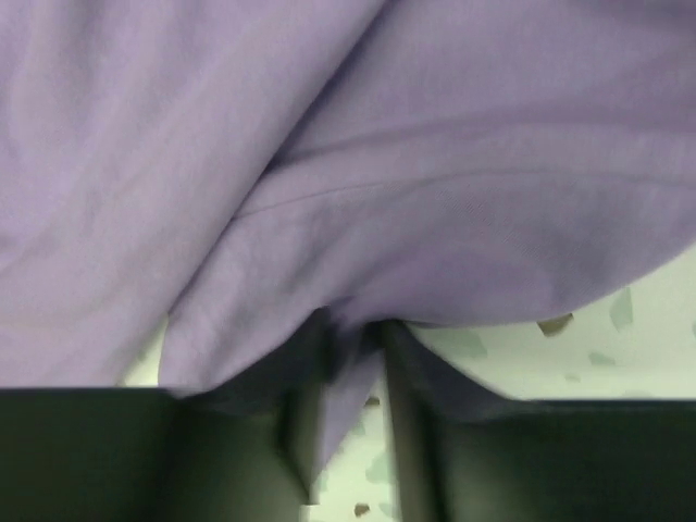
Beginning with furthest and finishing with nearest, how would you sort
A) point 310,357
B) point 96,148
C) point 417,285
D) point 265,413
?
point 96,148
point 417,285
point 310,357
point 265,413

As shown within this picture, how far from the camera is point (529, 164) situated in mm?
124

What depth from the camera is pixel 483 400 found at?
2.84 inches

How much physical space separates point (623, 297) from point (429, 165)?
72 mm

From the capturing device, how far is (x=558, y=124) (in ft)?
0.390

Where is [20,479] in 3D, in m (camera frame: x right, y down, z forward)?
(-0.024, 0.015, 0.030)

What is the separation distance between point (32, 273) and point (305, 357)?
0.549ft

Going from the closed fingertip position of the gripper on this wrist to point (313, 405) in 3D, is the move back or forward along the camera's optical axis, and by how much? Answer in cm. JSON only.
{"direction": "back", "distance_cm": 4.3}

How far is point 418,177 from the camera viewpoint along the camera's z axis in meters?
0.135

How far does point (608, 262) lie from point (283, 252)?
103mm

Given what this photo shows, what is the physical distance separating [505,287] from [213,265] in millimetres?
108

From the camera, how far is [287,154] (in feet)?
0.479

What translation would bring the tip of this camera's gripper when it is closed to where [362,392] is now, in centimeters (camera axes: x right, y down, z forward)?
(0.4, 2.9, 1.2)

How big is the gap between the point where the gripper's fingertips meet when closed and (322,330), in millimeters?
24

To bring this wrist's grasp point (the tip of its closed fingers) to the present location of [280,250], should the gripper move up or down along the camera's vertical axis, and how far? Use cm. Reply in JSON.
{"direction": "up", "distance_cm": 2.4}

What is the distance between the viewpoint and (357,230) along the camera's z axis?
0.470ft

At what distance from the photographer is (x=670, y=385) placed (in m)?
0.138

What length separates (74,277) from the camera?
0.184 m

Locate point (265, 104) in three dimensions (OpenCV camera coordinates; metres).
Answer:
(-0.029, -0.052, 0.137)

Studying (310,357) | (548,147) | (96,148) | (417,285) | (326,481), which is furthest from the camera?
(326,481)

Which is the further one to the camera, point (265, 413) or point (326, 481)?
point (326, 481)

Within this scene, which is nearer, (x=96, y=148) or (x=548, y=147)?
(x=548, y=147)

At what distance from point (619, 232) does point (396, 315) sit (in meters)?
0.069

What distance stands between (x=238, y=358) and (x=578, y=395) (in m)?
0.128

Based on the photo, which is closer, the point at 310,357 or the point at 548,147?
the point at 310,357

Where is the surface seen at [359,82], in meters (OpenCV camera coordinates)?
(0.001, -0.057, 0.131)

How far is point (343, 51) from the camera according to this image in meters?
0.125
